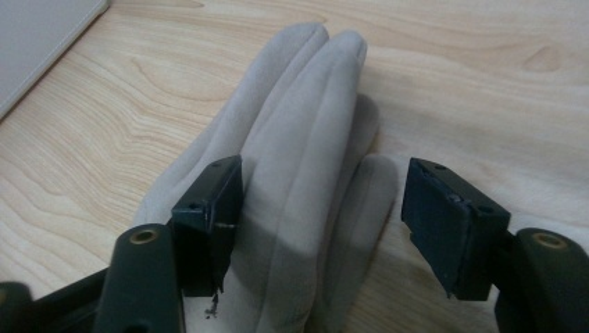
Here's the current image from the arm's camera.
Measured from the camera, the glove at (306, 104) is 4.4 inches away.
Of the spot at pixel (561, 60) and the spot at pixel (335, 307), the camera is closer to the spot at pixel (335, 307).
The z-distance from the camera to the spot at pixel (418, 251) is 4.2 inches.
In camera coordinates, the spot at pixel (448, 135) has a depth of 4.9 inches.
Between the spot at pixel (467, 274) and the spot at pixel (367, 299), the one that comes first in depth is the spot at pixel (467, 274).
